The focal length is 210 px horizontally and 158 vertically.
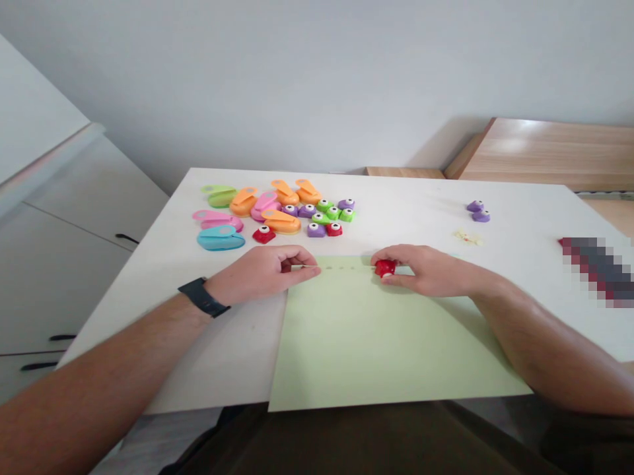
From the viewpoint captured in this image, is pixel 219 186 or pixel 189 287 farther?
pixel 219 186

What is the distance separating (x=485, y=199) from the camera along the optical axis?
1.447ft

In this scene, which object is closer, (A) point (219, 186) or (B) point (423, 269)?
(B) point (423, 269)

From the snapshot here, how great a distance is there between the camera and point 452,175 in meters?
0.91

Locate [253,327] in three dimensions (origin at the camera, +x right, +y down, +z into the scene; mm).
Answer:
(-80, 155, 285)

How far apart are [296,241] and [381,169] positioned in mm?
830

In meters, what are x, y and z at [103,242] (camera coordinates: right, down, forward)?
(-0.668, 0.021, 0.750)

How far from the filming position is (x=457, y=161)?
0.86m

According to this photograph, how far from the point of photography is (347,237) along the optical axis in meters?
0.39

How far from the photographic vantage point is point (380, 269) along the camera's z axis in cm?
30.3

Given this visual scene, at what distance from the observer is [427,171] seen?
981 mm

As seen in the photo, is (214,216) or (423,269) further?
(214,216)

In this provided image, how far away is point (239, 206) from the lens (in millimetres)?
378

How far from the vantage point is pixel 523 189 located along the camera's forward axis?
0.47 m

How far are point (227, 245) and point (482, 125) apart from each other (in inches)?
45.53

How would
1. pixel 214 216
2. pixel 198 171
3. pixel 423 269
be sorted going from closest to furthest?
pixel 423 269 → pixel 214 216 → pixel 198 171

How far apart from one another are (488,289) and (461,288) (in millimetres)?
28

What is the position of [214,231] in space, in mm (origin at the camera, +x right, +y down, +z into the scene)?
(-148, -12, 327)

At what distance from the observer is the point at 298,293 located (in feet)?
0.97

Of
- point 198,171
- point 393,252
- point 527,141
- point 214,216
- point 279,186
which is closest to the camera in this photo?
point 393,252

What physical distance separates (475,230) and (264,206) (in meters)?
0.42

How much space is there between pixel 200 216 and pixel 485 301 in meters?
0.42

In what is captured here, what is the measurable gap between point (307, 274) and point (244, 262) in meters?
0.08
